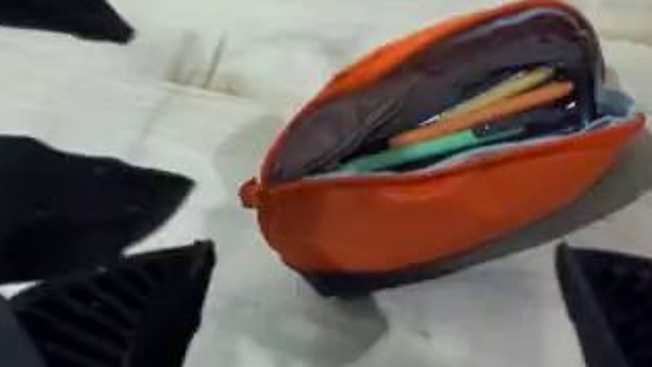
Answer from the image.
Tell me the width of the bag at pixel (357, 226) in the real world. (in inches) 4.7 inches
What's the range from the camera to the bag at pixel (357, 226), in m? 0.437 metres
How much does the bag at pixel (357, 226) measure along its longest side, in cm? 21.7 centimetres
